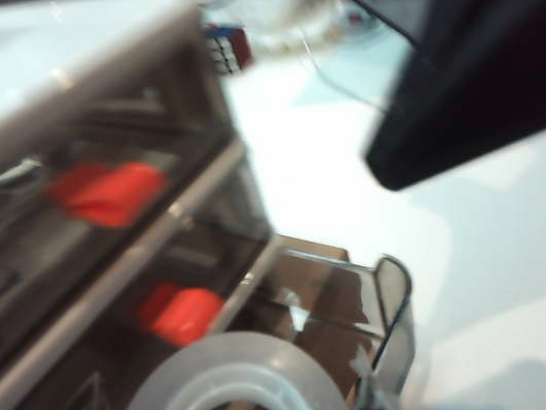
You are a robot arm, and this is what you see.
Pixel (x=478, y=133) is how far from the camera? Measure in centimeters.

10 cm

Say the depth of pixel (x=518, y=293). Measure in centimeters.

31 cm

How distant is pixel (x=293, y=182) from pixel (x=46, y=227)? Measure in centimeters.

35 cm

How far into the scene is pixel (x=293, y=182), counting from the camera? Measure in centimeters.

47 cm

